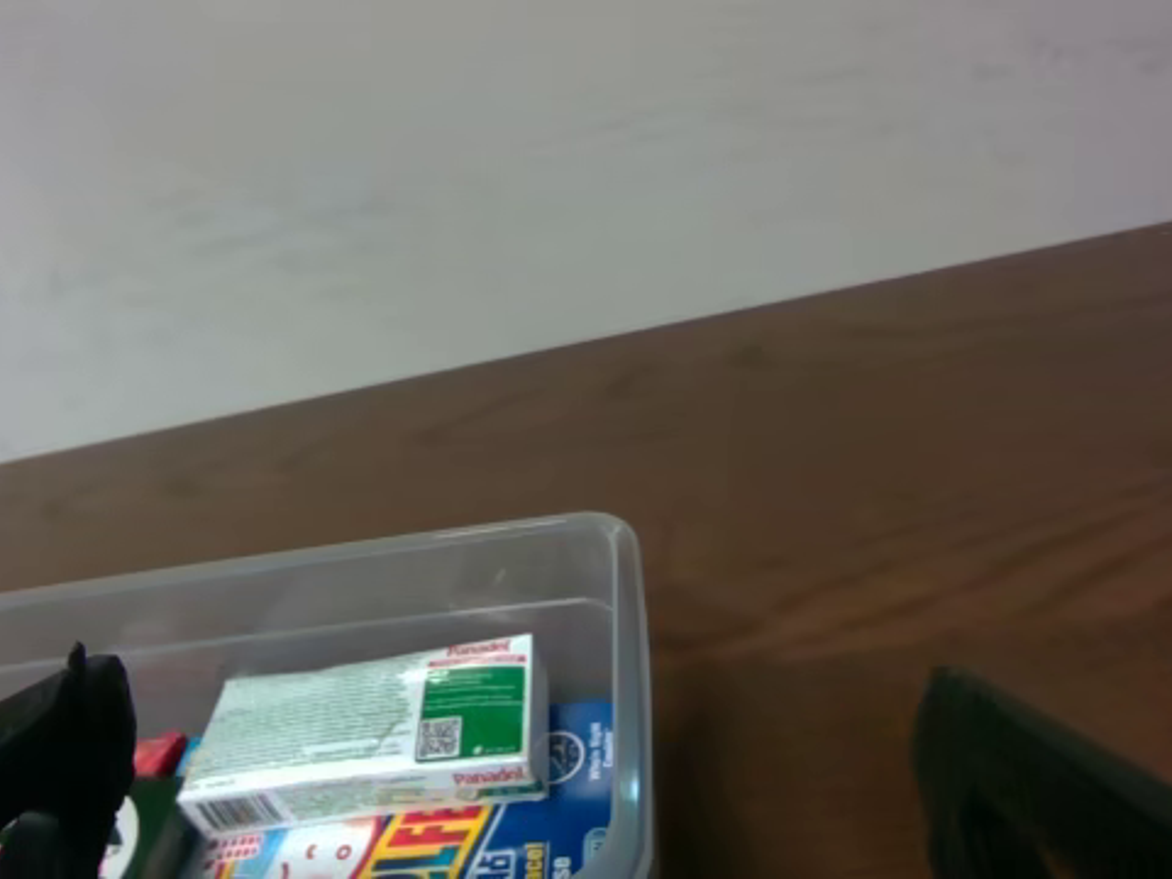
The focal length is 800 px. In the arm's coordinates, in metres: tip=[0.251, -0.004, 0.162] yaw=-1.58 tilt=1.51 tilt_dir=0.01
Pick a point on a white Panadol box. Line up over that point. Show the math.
White Panadol box: pixel (399, 733)
Spot straight below the gripper: below the picture
Error right in the picture ≈ -0.074 m
Error up in the picture ≈ 0.107 m
Picture right, in the arm's axes = (cos(yaw), sin(yaw)) = (cos(-1.58), sin(-1.58)) = (-0.009, -1.000)
Picture up, in the arm's axes = (-sin(yaw), cos(yaw)) = (1.000, -0.009)
Move = error right × picture right + error up × picture up = -0.074 × (-0.009, -1.000) + 0.107 × (1.000, -0.009) = (0.108, 0.073) m
Target = tip + move = (0.251, -0.004) + (0.108, 0.073) = (0.359, 0.069) m
Distance to move = √(0.108² + 0.073²) = 0.130 m
Lined up before moving (within 0.02 m)? 0.130 ≥ 0.02, so no
